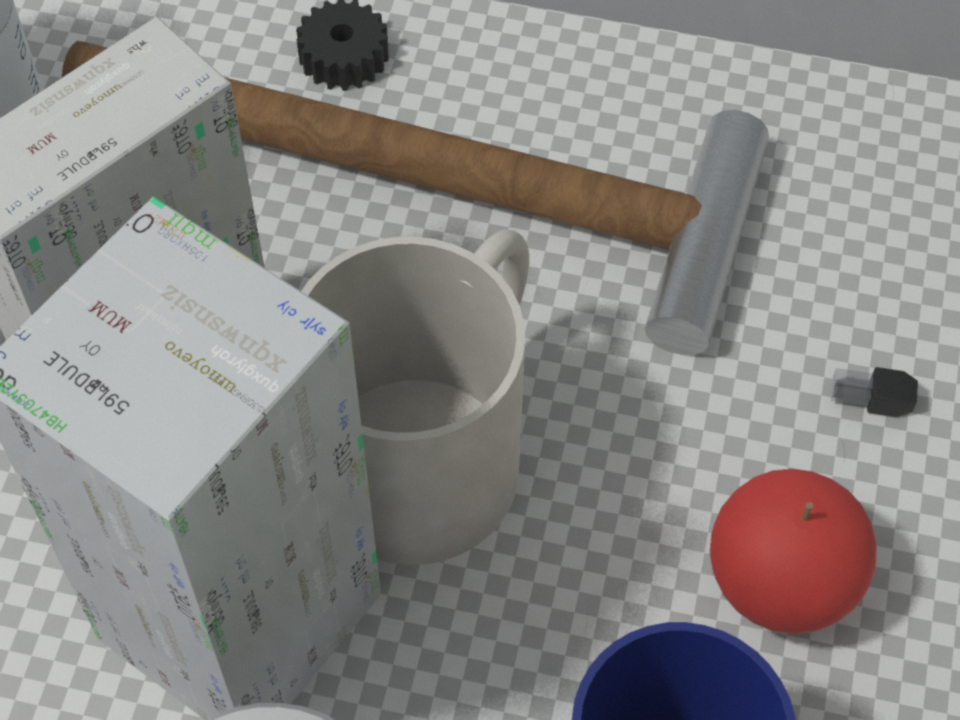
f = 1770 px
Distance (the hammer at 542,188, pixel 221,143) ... 18.4 centimetres
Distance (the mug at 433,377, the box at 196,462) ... 24.1 centimetres
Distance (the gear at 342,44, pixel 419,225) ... 9.6 centimetres
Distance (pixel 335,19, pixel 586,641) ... 31.0 centimetres
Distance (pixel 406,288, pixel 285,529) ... 13.8 centimetres
